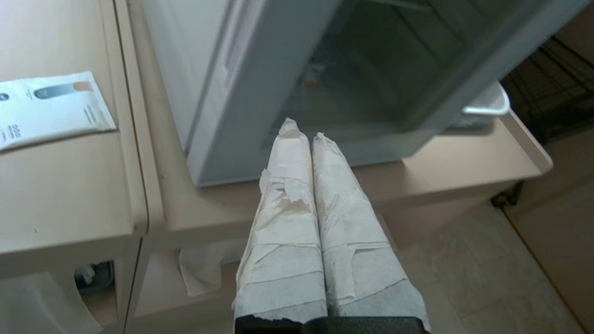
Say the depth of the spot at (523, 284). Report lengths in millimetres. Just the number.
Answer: 2085
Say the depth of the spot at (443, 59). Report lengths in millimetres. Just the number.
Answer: 481
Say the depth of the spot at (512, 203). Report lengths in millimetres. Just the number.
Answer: 2293
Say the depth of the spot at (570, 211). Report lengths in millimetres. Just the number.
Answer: 2083
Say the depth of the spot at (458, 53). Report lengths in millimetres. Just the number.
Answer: 461
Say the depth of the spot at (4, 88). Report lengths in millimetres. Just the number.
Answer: 384
